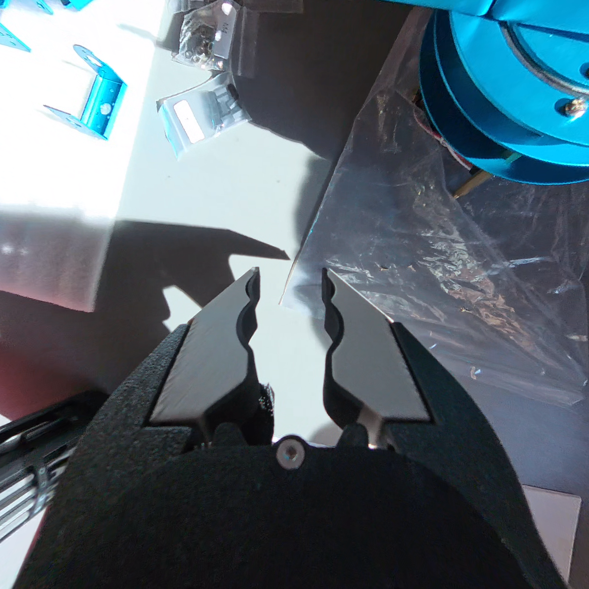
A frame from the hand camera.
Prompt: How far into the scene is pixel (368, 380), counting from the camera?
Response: 2.8 in

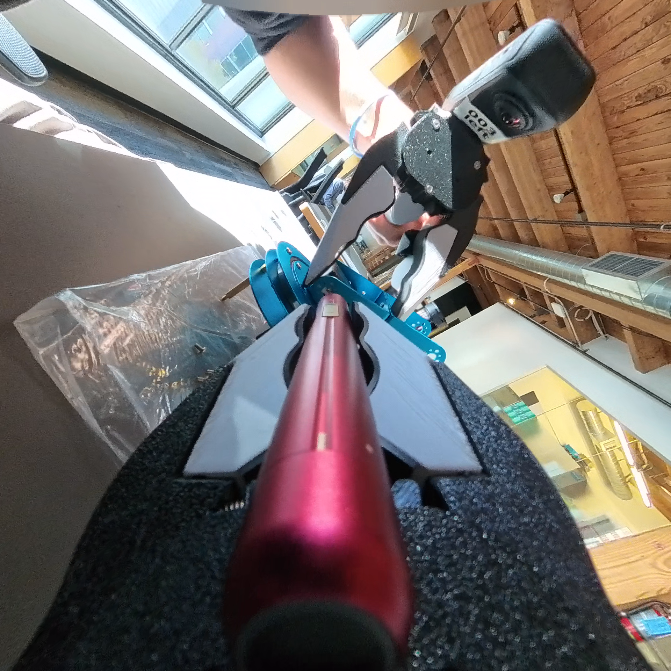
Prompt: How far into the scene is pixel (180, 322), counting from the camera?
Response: 7.6 in

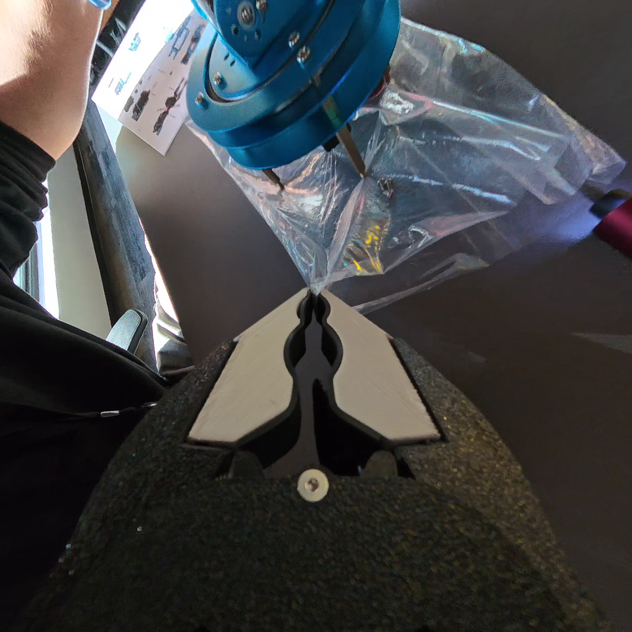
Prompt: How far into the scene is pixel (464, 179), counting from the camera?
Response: 5.4 in

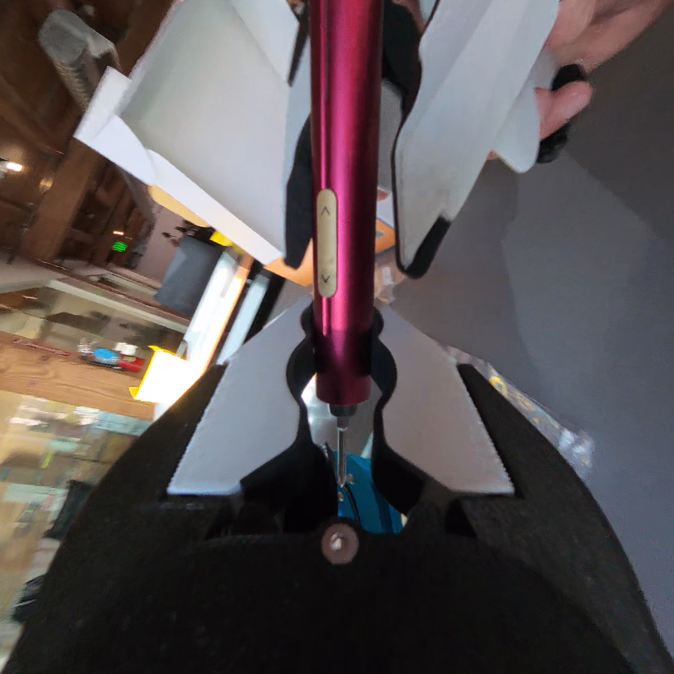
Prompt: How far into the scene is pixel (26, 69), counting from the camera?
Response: 164.8 in

